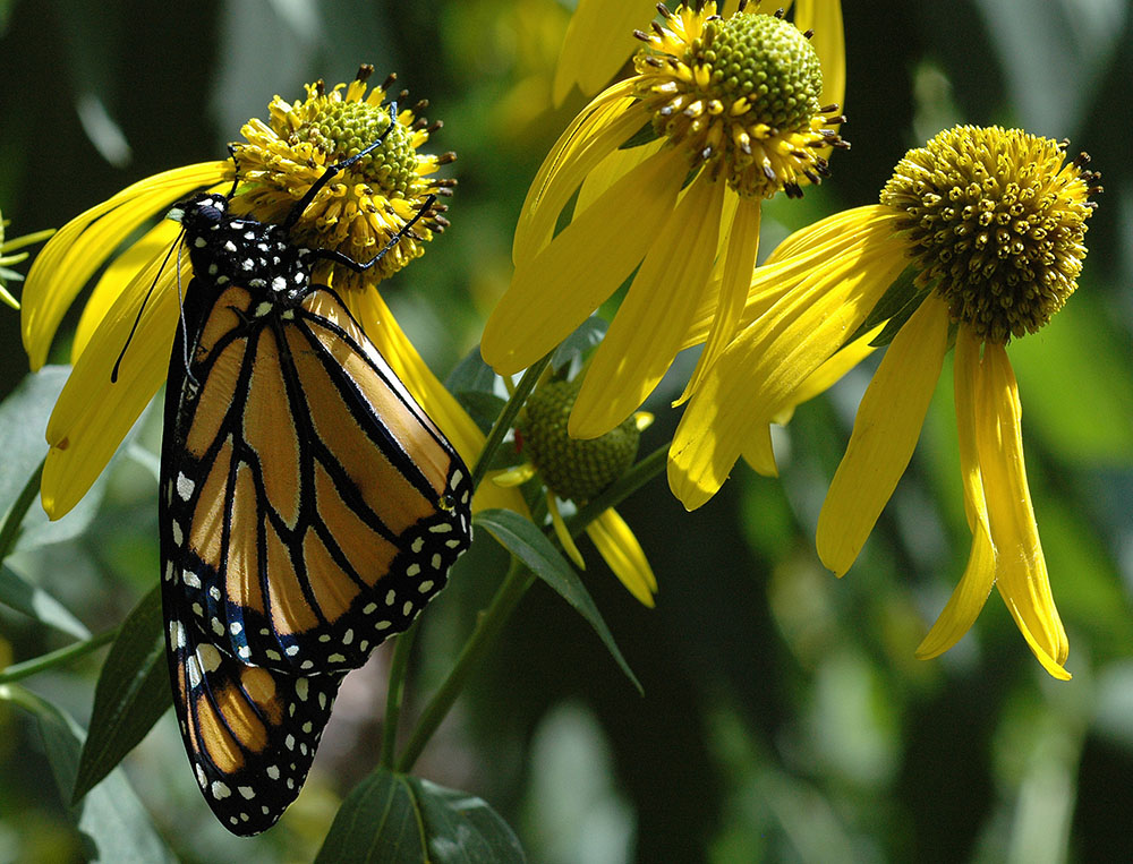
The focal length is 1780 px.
Need depth of the monarch butterfly at 283,502 from the camera. (Unit: millimeters)
162 mm
Checking: how far is the flower disc florets at 357,187 from my camera right now in millimeters?
158 mm
Judge whether the yellow petal at 1014,513 lies more than 67 mm away from the camera. Return a boolean.
true
distance camera the yellow flower at 963,284
(Unit: millimeters)
160 mm
i need the depth for the green flower center at 995,225
(Unit: millimeters)
162 mm
Is the surface at 260,263 less than 260 mm from the camera? Return a boolean.
true
Distance of the surface at 294,208 from camera < 300 mm? Return a boolean.
true
